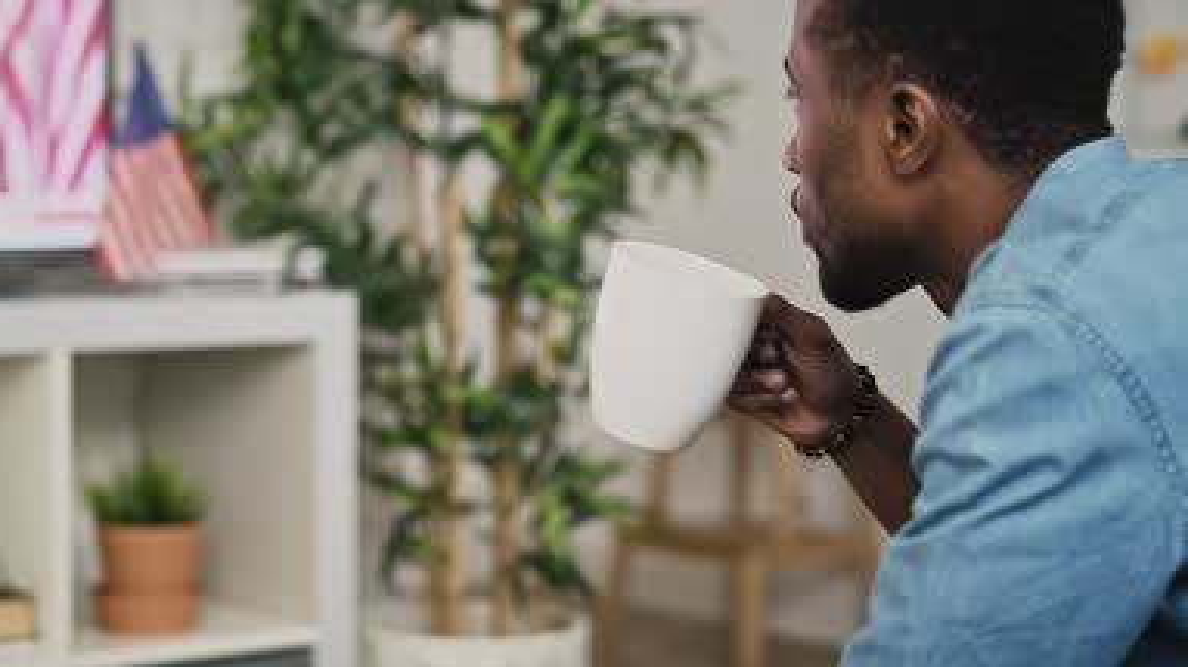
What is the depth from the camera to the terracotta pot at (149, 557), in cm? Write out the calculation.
Opposite edges: (100, 555), (200, 553)
Actual size across the view ≈ 12.4 cm
Size in pixels = √((200 − 100)² + (555 − 553)²) = 100 px
Focal length ≈ 2320 px
Depth = focal length × actual size / size in pixels = 2320 × 12.4 / 100 = 287.7 cm
